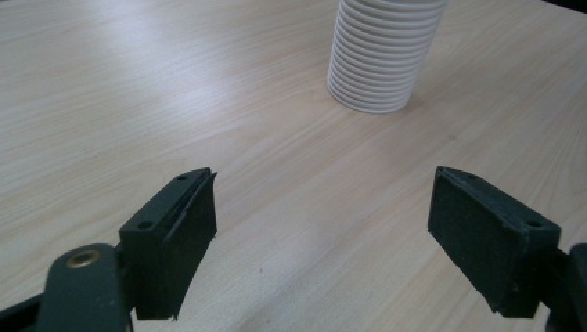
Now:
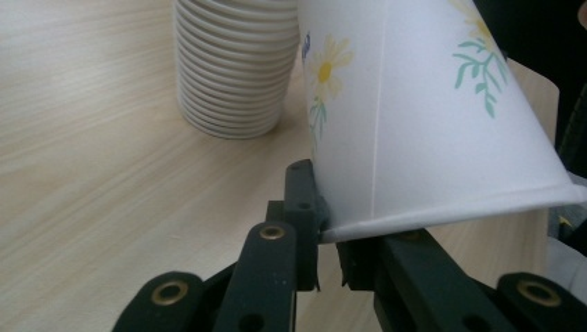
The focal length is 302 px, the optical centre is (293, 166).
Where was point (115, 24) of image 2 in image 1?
[273, 35]
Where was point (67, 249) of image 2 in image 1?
[272, 177]
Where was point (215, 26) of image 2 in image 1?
[376, 18]
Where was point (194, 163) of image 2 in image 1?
[346, 129]
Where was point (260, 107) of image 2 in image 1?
[400, 84]
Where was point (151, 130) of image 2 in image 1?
[312, 106]
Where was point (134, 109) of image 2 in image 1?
[297, 92]
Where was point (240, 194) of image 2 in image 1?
[385, 152]
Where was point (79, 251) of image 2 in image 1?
[279, 179]
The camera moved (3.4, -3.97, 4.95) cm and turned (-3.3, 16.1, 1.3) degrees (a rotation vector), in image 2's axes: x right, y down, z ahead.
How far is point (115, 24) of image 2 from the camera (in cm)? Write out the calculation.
Match in image 1: (273, 35)
Lens distortion: small
Without the rotation = (273, 35) rotated by (3.3, -16.1, -1.3) degrees = (178, 6)
Parallax in x = 178 - 115 = 63 px
Pixels from centre = 178 - 293 = -115 px
Depth = (focal length * move right - pixels from centre * move ahead) / parallax = (302 * 3.4 - (-115) * 4.95) / 63 = (1026.8 - (-569.25)) / 63 = 1596.05 / 63 = 25.3 cm
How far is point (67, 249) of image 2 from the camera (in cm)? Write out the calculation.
Match in image 1: (272, 177)
Lens distortion: small
Without the rotation = (272, 177) rotated by (3.3, -16.1, -1.3) degrees = (183, 161)
Parallax in x = 183 - 67 = 116 px
Pixels from centre = 183 - 293 = -110 px
Depth = (focal length * move right - pixels from centre * move ahead) / parallax = (302 * 3.4 - (-110) * 4.95) / 116 = (1026.8 - (-544.5)) / 116 = 1571.3 / 116 = 13.5 cm
